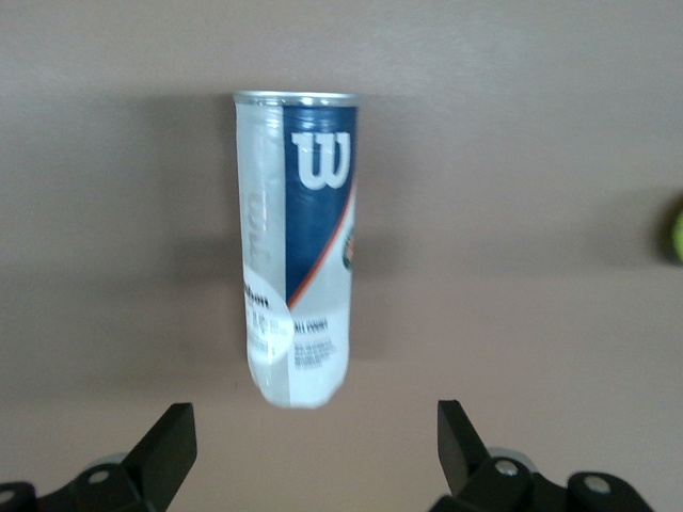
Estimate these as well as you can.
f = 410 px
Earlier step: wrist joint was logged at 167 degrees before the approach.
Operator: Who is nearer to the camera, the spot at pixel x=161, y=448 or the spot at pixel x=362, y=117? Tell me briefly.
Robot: The spot at pixel x=161, y=448.
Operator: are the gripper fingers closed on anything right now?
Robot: No, the fingers are open with nothing between them.
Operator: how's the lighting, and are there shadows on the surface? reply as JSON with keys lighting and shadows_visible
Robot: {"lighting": "dim", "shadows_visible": true}
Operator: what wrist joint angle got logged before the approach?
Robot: 167 degrees
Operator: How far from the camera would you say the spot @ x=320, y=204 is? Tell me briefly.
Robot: 23.0 centimetres.
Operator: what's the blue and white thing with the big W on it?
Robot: It's a Wilson-branded cylindrical can.
